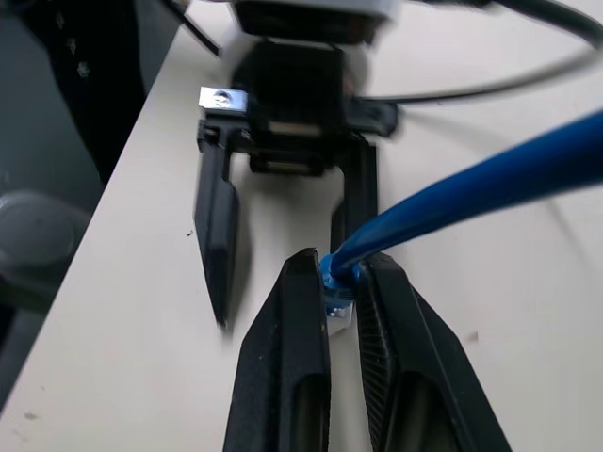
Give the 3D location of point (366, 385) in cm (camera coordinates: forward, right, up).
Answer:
(7.4, 1.4, -3.2)

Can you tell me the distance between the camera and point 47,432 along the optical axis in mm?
122

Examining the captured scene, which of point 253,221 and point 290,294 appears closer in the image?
point 290,294

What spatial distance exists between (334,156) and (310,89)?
0.03 meters

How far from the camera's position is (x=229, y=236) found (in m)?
0.14

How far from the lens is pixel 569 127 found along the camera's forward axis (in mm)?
38

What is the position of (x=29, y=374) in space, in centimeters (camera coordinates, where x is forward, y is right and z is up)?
(13.2, -9.6, -5.3)

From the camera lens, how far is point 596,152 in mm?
36

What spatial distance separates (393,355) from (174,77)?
0.21m

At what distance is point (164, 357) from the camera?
134 millimetres

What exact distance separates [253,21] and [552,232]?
16.2 centimetres

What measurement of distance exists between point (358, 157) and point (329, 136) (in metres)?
0.02

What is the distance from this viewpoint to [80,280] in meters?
0.15

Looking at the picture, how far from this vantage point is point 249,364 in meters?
0.06

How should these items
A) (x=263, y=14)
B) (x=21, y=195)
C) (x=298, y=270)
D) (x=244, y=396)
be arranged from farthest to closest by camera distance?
(x=21, y=195) > (x=263, y=14) > (x=298, y=270) > (x=244, y=396)

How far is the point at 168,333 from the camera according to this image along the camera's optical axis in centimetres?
13.8

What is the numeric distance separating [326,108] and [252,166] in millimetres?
48

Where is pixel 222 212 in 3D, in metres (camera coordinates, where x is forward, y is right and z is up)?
(0.136, -0.027, 0.005)

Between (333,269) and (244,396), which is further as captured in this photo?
(333,269)

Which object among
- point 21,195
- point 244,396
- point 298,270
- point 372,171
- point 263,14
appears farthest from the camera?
point 21,195

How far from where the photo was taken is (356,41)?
11.8 centimetres

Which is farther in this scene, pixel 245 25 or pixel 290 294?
pixel 245 25

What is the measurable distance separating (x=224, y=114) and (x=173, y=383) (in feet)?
0.32
